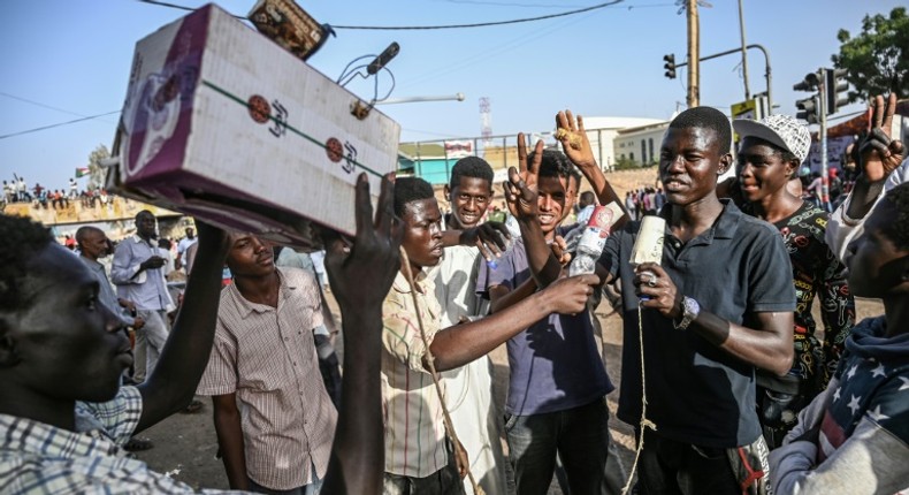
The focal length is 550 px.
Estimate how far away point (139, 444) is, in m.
5.363
